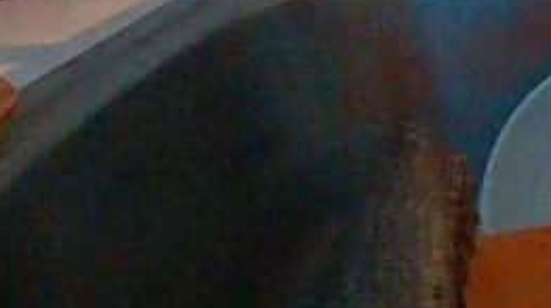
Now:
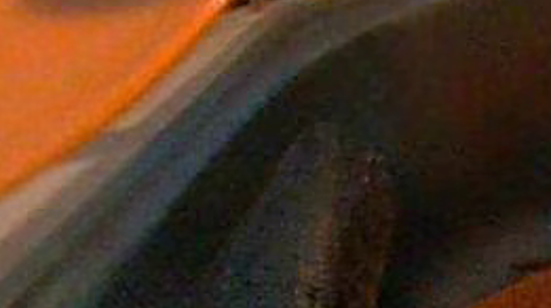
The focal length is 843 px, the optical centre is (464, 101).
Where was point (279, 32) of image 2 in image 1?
out of view
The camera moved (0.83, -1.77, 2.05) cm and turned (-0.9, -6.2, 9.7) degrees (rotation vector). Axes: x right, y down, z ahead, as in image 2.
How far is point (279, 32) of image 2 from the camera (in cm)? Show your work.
Same point in image 1: out of view, so can't triangulate
Depth by eye: about 49.6 cm
